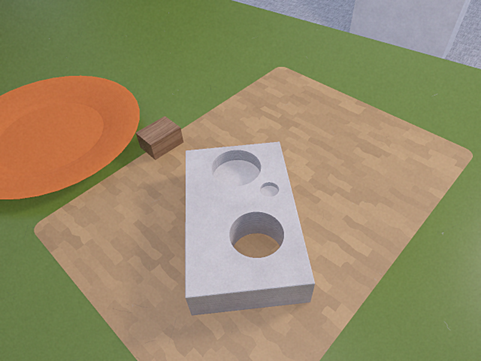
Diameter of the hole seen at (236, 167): 1.8in
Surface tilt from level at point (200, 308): 90 degrees
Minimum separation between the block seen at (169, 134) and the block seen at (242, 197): 1.7in
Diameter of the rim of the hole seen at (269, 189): 0.7in
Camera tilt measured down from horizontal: 48 degrees
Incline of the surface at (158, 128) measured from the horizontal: 0 degrees
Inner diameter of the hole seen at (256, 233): 1.7in
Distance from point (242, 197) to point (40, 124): 11.1in
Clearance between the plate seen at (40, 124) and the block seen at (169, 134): 0.2in
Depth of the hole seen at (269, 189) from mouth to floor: 0.2in
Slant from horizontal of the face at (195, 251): 0 degrees
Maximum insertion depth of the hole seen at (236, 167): 0.5in
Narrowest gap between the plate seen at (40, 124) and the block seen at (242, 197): 2.9in
